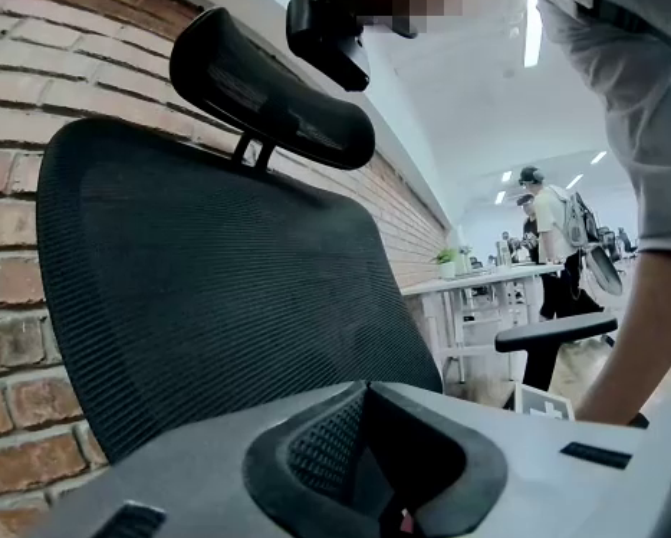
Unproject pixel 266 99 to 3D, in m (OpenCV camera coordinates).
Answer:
(-0.115, -0.264, 0.292)

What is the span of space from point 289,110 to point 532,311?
0.982 meters

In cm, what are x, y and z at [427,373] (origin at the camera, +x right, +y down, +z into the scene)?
(19.2, 22.5, 40.5)

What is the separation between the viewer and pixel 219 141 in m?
0.382

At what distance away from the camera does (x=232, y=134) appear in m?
0.408

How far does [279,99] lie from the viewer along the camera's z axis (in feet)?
1.013

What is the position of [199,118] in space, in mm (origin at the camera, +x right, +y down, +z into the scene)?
(-271, -289, 348)

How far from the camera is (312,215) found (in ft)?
1.235

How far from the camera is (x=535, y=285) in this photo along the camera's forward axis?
0.639 meters

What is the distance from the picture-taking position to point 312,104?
14.01 inches

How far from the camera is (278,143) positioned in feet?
1.131

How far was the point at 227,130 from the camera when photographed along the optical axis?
399 millimetres

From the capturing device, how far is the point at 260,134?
1.036 feet
